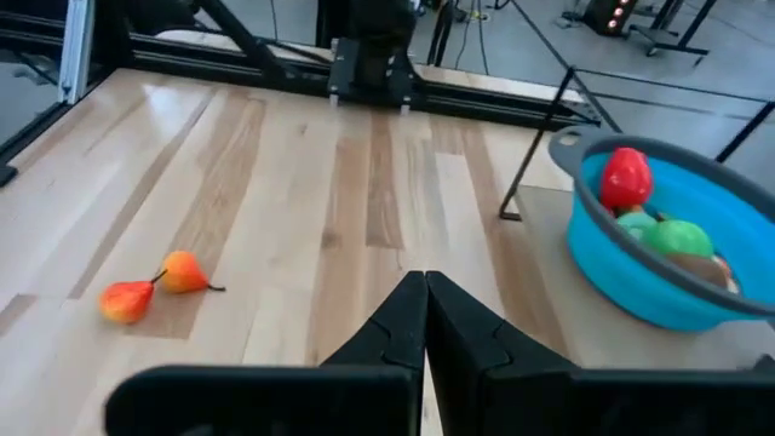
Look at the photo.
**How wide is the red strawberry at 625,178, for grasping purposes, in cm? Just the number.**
4.3

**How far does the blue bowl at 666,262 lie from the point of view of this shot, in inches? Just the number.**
10.0

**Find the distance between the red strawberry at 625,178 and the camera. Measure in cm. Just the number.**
35.8

